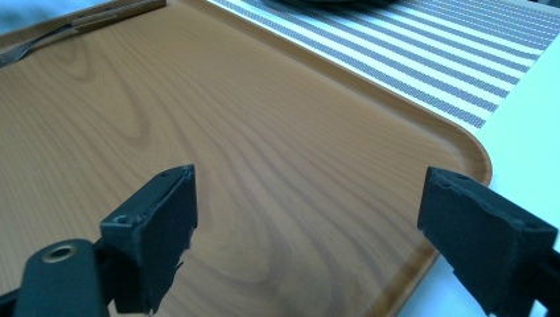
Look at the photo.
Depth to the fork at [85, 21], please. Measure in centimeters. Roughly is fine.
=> 29
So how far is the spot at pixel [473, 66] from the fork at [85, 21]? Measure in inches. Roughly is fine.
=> 15
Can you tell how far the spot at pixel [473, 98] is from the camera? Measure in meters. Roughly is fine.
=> 0.21
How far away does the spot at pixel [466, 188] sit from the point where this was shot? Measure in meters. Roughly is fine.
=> 0.08
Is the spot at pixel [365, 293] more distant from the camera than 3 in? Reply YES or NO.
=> YES
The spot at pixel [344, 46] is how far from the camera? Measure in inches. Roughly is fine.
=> 10
